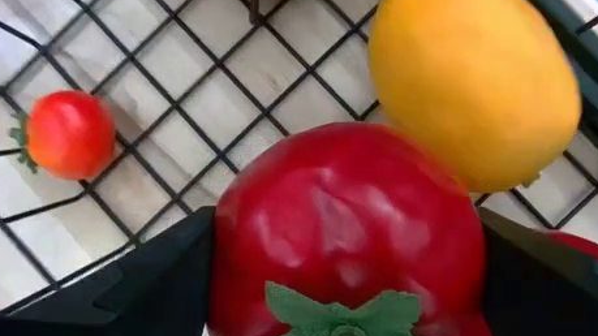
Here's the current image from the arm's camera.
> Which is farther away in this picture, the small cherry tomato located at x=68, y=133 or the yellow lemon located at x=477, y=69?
The small cherry tomato is more distant.
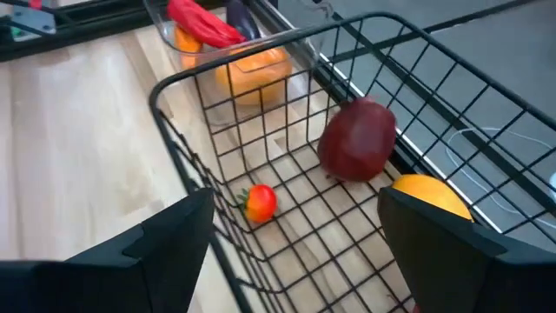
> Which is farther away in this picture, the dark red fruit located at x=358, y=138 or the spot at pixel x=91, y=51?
The spot at pixel x=91, y=51 is more distant.
